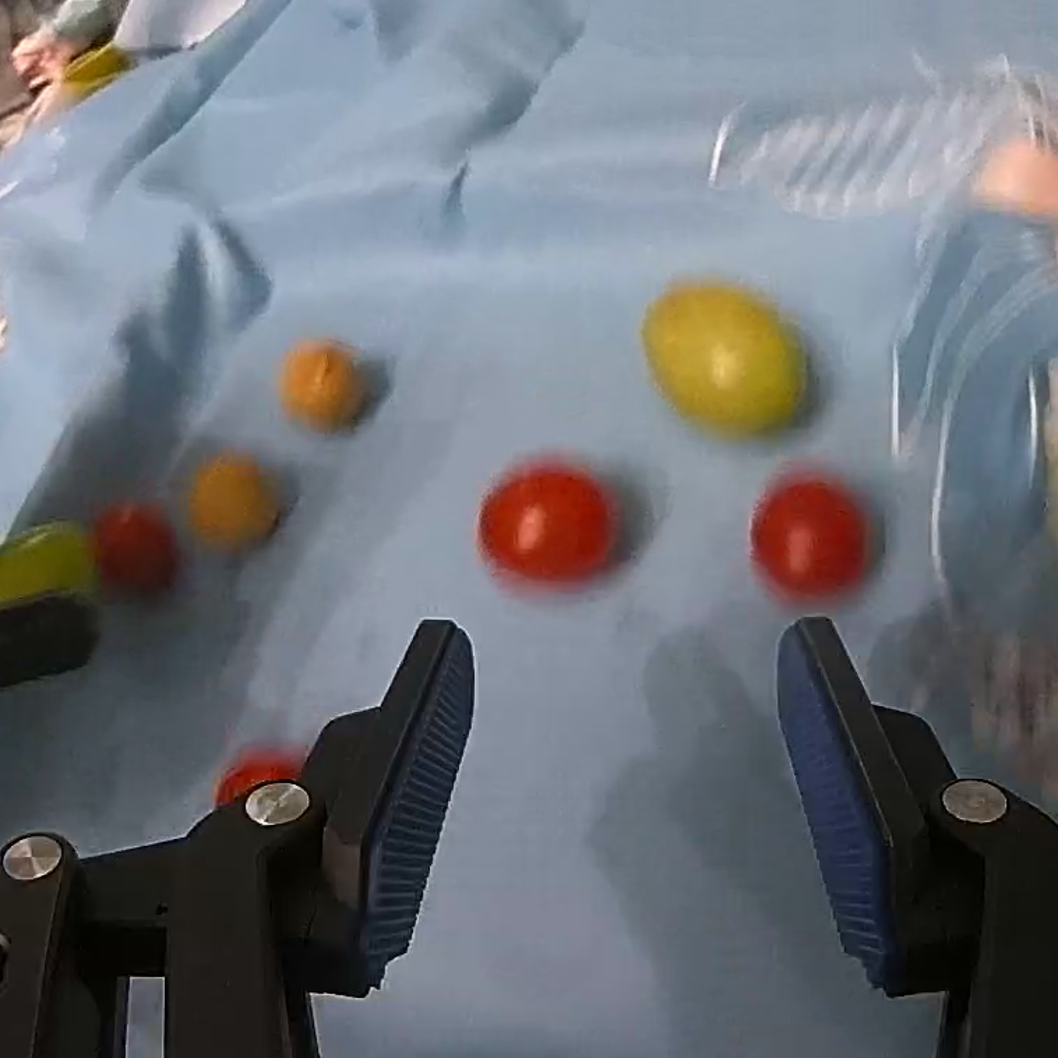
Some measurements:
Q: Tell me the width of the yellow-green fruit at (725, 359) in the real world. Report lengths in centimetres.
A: around 3.9 centimeters
